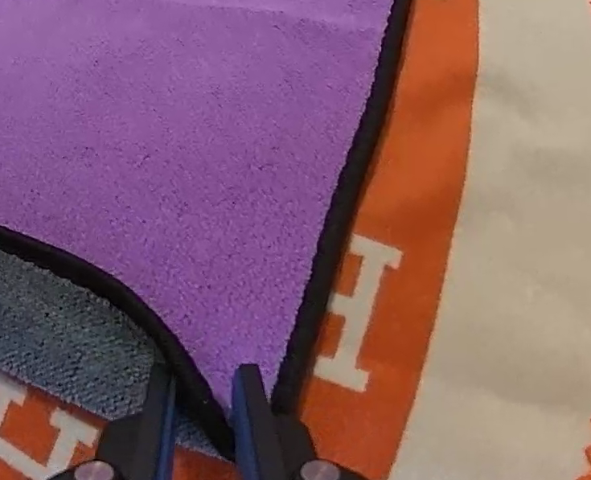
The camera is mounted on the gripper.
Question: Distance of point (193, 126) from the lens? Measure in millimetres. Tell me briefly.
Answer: 168 millimetres.

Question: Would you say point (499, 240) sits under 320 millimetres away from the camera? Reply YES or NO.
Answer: YES

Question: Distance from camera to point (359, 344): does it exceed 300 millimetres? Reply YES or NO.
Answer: NO

